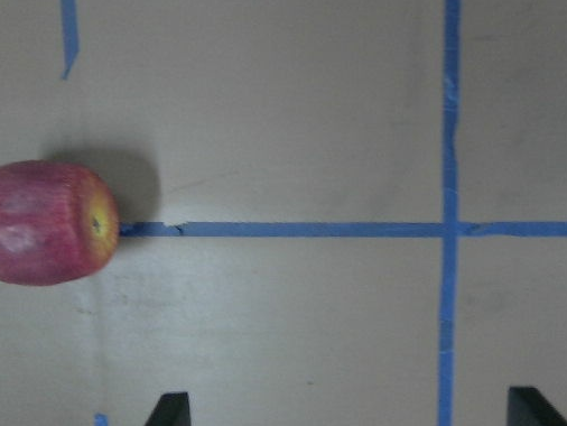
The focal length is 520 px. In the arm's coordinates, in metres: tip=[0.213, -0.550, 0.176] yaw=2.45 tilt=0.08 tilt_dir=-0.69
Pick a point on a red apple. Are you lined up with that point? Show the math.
Red apple: pixel (42, 221)
Where the gripper would land: (347, 268)
Gap right in the picture ≈ -0.166 m
Gap up in the picture ≈ 0.043 m
Picture right, in the arm's axes = (cos(yaw), sin(yaw)) = (cos(2.45), sin(2.45)) = (-0.770, 0.638)
Picture up, in the arm's axes = (-sin(yaw), cos(yaw)) = (-0.638, -0.770)
Move = gap right × picture right + gap up × picture up = -0.166 × (-0.770, 0.638) + 0.043 × (-0.638, -0.770) = (0.100, -0.139) m
New position = tip + move = (0.213, -0.550) + (0.100, -0.139) = (0.313, -0.689) m
Distance to move = √(0.100² + (-0.139)²) = 0.171 m
Lined up (within 0.02 m)? 0.171 ≥ 0.02, so no
